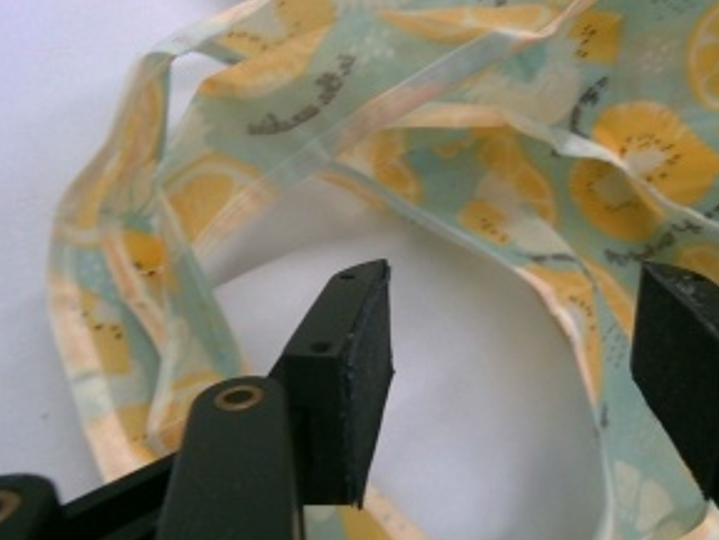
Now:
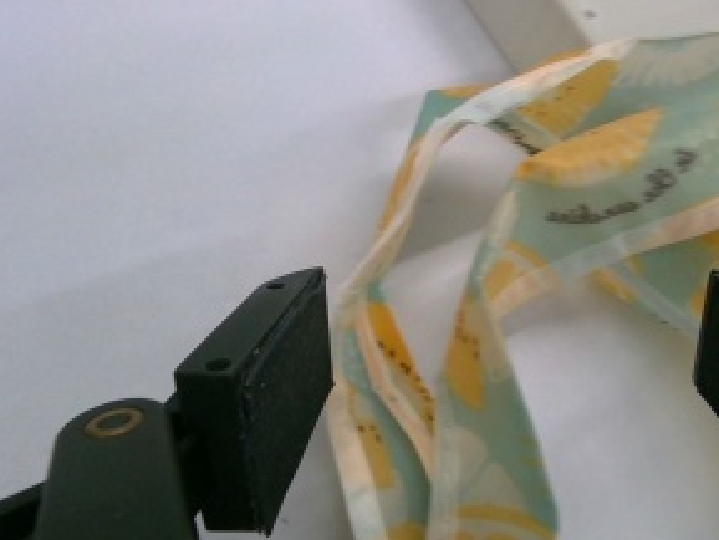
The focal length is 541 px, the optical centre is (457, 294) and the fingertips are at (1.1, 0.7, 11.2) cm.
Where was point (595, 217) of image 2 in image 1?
[285, 125]
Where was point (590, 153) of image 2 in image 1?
[265, 66]
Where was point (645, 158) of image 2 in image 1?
[312, 65]
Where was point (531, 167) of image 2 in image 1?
[213, 85]
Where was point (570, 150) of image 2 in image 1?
[249, 66]
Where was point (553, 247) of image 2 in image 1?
[264, 158]
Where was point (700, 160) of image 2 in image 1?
[359, 62]
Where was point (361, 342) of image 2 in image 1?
[110, 261]
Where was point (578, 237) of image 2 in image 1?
[280, 146]
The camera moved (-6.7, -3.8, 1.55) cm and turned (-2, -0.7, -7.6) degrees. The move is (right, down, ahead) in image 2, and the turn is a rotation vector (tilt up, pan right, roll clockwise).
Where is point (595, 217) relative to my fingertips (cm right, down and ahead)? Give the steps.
Same point in image 1: (285, 125)
Lens distortion: small
Without the rotation = (285, 125) rotated by (2, 0.7, 7.6) degrees = (315, 84)
Shift in x = 315 - 595 = -280 px
Pixels from centre = 315 - 457 = -142 px
Depth = (focal length * move right - pixels from centre * move ahead) / shift = (541 * (-6.7) - (-142) * 1.55) / (-280) = (-3624.7 - (-220.1)) / (-280) = -3404.6 / (-280) = 12.2 cm
Right of the camera = (x - centre x) * depth / focal length = (595 - 457) * 12.2 / 541 = 3.1 cm
Down from the camera = (y - centre y) * depth / focal length = (217 - 294) * 12.2 / 541 = -1.7 cm
From the fingertips = (right, down, depth) - fingertips = (3.1, -1.7, 12.2) - (1.1, 0.7, 11.2) = (2.0, -2.4, 1.0) cm
Between the fingers? no
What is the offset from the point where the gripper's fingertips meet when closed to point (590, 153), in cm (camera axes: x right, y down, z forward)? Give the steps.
Same point in image 1: (265, 66)
Lens distortion: small
Without the rotation = (265, 66) rotated by (2, 0.7, 7.6) degrees = (303, 21)
Shift in x = 303 - 590 = -287 px
Pixels from centre = 303 - 457 = -154 px
Depth = (focal length * move right - pixels from centre * move ahead) / shift = (541 * (-6.7) - (-154) * 1.55) / (-287) = (-3624.7 - (-238.7)) / (-287) = -3386 / (-287) = 11.8 cm
Right of the camera = (x - centre x) * depth / focal length = (590 - 457) * 11.8 / 541 = 2.9 cm
Down from the camera = (y - centre y) * depth / focal length = (153 - 294) * 11.8 / 541 = -3.1 cm
From the fingertips = (right, down, depth) - fingertips = (2.9, -3.1, 11.8) - (1.1, 0.7, 11.2) = (1.8, -3.8, 0.6) cm
Between the fingers? no
